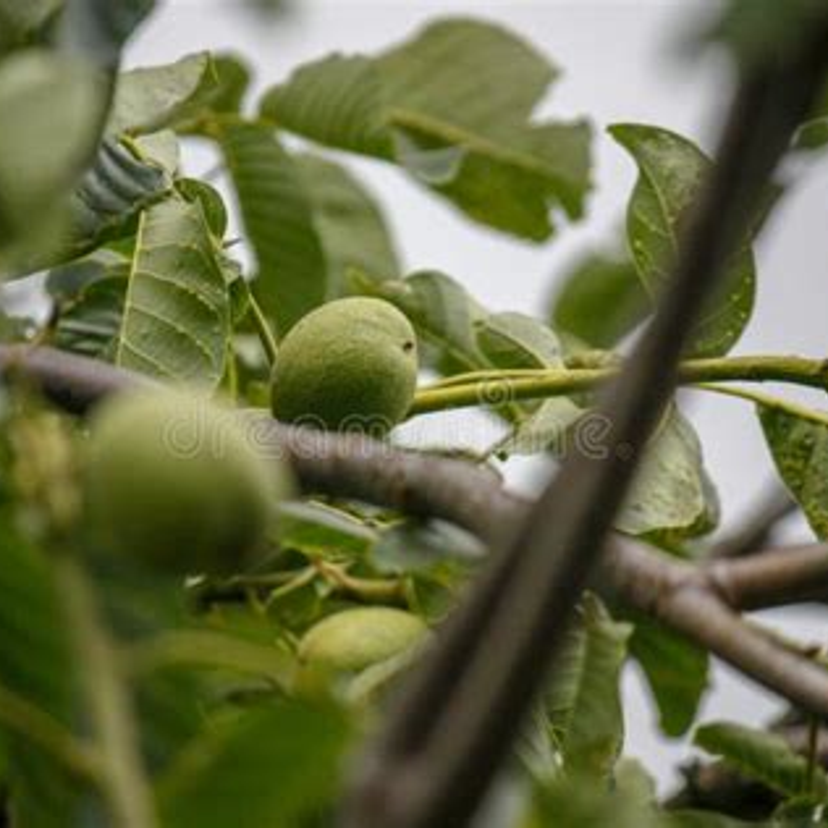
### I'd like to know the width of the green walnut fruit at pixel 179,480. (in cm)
roughly 4 centimeters

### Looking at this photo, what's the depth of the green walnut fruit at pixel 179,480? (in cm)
roughly 84 centimeters

